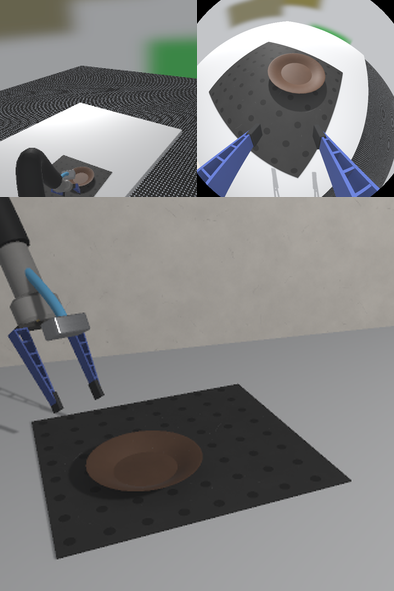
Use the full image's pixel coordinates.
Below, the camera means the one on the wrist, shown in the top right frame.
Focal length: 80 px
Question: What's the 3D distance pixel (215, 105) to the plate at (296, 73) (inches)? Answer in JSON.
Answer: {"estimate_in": 9.3}

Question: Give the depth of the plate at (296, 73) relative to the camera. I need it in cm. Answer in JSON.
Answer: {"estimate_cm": 18.5}

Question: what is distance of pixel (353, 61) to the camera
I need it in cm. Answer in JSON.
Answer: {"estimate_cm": 29.3}

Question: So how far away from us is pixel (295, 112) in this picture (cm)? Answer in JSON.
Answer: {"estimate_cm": 14.6}

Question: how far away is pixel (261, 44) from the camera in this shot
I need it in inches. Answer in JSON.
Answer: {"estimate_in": 10.2}

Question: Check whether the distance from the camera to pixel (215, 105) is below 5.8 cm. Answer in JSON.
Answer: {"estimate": false}

